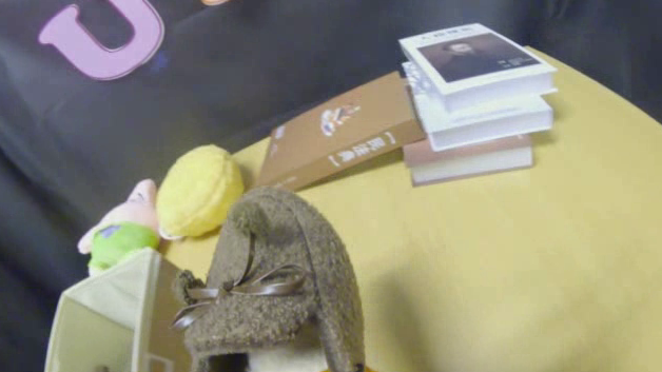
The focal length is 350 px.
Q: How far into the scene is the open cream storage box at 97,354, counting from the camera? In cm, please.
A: Roughly 32.8 centimetres.
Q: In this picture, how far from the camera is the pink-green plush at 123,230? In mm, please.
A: 539 millimetres or so.
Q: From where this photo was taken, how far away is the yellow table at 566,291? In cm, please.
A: Approximately 27.1 centimetres.
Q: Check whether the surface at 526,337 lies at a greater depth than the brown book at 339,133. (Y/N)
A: N
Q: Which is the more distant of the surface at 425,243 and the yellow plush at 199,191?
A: Probably the yellow plush at 199,191.
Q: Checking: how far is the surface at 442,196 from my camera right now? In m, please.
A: About 0.420 metres.
